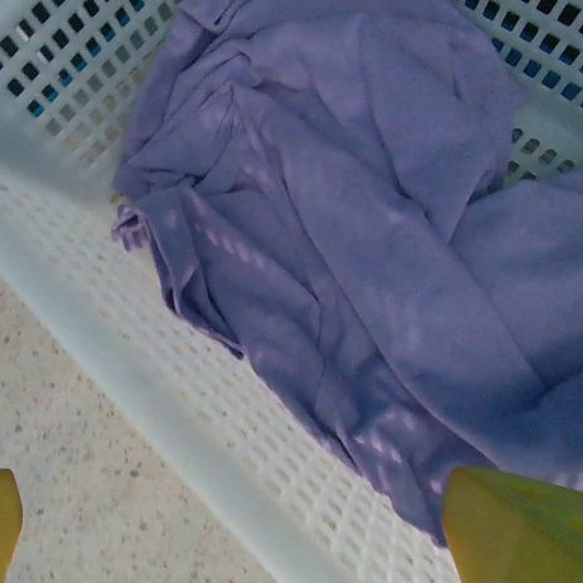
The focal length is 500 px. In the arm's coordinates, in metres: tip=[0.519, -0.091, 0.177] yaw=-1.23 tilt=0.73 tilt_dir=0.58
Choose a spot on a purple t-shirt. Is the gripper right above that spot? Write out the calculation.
Purple t-shirt: at (386, 216)
Where the gripper would land: (276, 468)
Error right in the image ≈ 0.046 m
Error up in the image ≈ 0.103 m
Image right, in the arm's axes = (cos(yaw), sin(yaw)) = (cos(-1.23), sin(-1.23)) = (0.334, -0.942)
Image up, in the arm's axes = (-sin(yaw), cos(yaw)) = (0.942, 0.334)
Move = error right * image right + error up * image up = 0.046 * (0.334, -0.942) + 0.103 * (0.942, 0.334) = (0.112, -0.009) m
New position = tip + move = (0.519, -0.091) + (0.112, -0.009) = (0.631, -0.100) m
Distance to move = sqrt(0.112^2 + (-0.009)^2) = 0.112 m
Lined up (within 0.02 m)? 0.112 >= 0.02, so no
